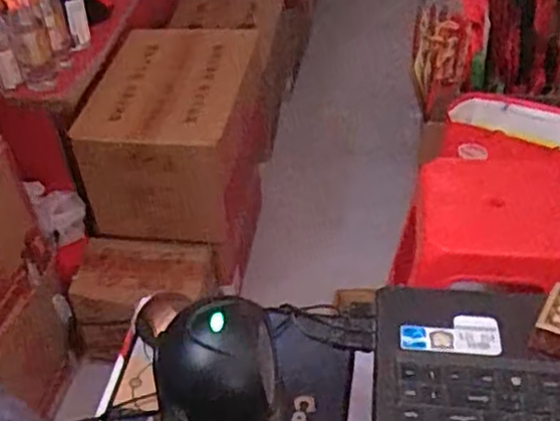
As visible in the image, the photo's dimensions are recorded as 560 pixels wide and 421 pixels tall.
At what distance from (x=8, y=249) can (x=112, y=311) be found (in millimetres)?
308

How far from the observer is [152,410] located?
1.880 feet

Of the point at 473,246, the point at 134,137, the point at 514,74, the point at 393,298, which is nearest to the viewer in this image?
the point at 393,298

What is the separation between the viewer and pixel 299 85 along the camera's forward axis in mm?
2400

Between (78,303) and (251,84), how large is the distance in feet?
2.04

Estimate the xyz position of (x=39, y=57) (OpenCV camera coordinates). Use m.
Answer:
(-0.503, -0.317, 1.429)

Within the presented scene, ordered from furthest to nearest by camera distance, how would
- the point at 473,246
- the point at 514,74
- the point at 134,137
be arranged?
the point at 514,74, the point at 134,137, the point at 473,246

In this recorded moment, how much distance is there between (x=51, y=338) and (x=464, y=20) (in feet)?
4.18

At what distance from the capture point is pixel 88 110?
1.35 meters

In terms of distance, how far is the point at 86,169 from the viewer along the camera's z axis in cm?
144.0

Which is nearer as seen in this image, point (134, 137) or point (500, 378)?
point (500, 378)

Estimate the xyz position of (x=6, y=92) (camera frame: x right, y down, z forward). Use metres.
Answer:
(-0.576, -0.246, 1.425)

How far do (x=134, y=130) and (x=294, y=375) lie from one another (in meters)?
0.88

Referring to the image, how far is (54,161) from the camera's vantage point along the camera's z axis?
147.0cm

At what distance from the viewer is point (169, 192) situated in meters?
1.46

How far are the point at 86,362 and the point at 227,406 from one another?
1247mm

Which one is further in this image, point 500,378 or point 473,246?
point 473,246

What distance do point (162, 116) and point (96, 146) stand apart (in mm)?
151

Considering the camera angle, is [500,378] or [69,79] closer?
[500,378]

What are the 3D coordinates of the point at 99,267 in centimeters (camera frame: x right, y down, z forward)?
(-40.5, 12.9, 150.1)

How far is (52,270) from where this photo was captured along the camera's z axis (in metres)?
1.40

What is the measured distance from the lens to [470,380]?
0.49 meters

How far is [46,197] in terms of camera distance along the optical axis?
1.41 meters
